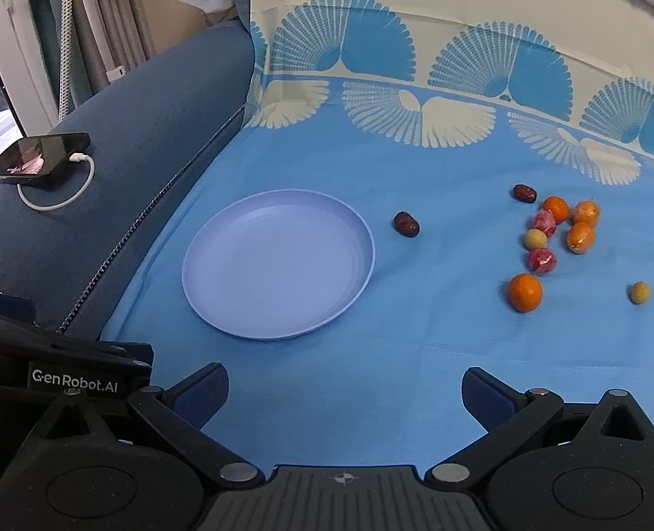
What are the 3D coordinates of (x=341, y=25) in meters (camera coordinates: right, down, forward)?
(0.020, -0.428, 0.538)

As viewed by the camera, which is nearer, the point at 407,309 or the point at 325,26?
the point at 407,309

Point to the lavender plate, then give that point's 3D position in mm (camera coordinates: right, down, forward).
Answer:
(279,264), at (-50, -1, 378)

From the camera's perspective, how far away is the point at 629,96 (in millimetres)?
443

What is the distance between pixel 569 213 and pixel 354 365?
13.33 inches

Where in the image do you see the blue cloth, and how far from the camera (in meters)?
[349,375], 0.297 meters

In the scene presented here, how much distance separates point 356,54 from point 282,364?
1.780 ft

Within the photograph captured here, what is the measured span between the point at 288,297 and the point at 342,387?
0.347ft

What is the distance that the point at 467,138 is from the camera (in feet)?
1.709

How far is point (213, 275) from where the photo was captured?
37.1 cm

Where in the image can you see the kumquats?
[581, 236]

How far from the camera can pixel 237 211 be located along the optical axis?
1.366 feet

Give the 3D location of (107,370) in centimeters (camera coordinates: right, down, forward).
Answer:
(-9.3, 4.2, 12.6)

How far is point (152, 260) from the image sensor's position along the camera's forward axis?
1.260ft

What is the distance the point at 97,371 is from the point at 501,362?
306mm

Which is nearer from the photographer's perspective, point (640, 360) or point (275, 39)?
point (640, 360)

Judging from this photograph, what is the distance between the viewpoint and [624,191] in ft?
1.386

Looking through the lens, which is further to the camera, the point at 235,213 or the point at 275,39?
the point at 275,39

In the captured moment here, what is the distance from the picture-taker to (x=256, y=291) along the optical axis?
35.8 centimetres

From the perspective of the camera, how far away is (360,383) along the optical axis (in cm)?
29.3
